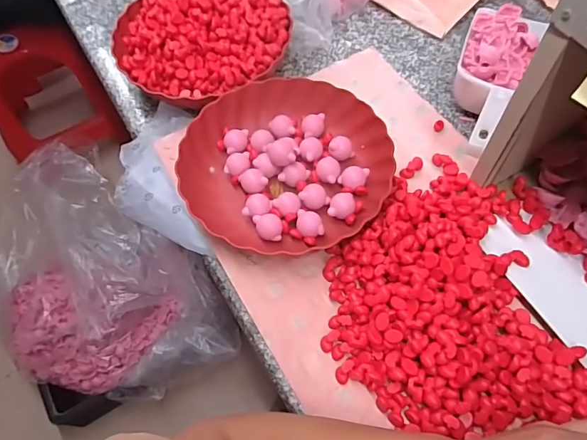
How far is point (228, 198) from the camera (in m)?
0.484
